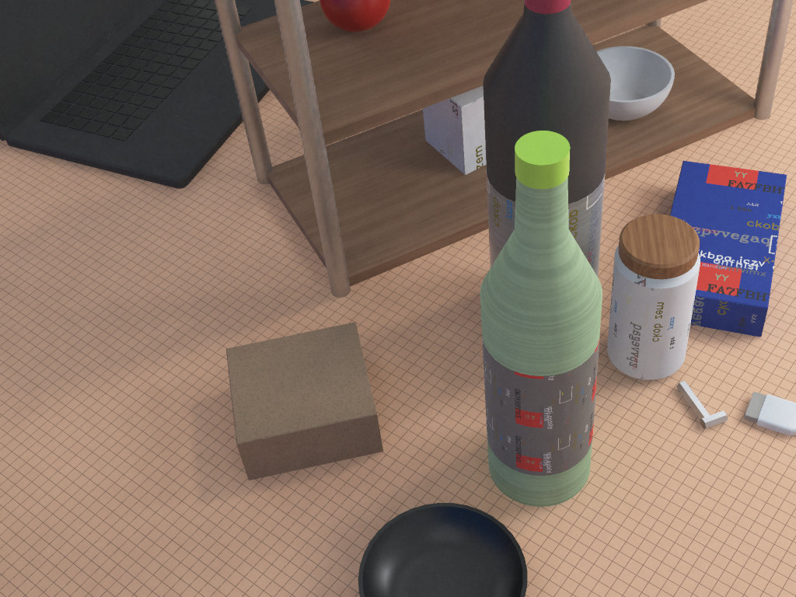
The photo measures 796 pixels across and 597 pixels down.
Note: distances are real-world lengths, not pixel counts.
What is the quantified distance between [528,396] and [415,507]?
13.4cm

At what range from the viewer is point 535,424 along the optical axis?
2.312ft

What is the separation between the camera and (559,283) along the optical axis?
2.062ft

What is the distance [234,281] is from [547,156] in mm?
454

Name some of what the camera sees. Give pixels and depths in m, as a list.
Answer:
- box (731, 242): 0.893 m
- bowl (636, 81): 1.081 m

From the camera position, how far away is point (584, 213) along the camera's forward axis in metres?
0.78

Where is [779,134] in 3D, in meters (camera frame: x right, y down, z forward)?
(0.371, -0.159, 1.038)

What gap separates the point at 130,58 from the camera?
1211 millimetres

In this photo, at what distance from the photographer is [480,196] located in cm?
99.8

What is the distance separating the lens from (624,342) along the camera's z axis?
0.82 m

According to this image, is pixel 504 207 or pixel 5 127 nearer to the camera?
pixel 504 207

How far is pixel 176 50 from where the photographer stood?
1214 millimetres

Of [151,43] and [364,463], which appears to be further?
[151,43]

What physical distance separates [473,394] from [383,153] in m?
0.31

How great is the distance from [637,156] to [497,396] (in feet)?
1.32

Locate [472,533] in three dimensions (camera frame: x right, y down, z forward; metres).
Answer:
(0.052, 0.166, 0.754)

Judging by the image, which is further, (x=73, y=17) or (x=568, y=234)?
(x=73, y=17)

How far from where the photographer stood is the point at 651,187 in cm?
100.2
